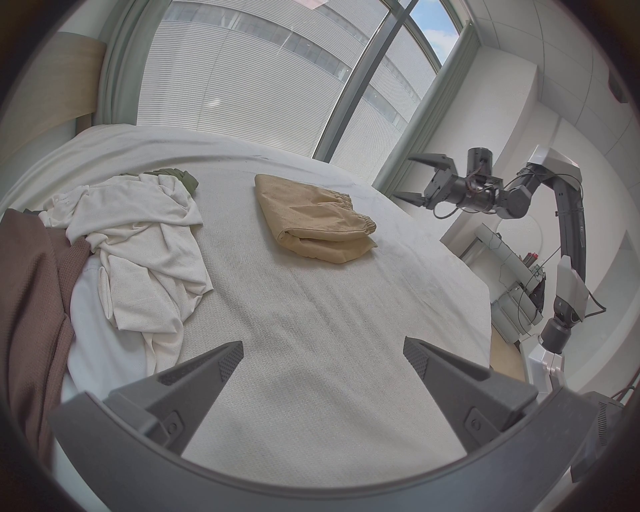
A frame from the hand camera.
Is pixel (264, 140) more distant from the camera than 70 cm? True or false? true
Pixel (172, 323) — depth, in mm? approx. 112 mm
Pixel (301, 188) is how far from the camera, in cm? approx. 42.4 cm
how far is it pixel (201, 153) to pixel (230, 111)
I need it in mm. approx. 735 mm
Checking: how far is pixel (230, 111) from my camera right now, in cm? approx. 81.3 cm
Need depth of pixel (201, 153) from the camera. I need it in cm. approx. 42.6 cm
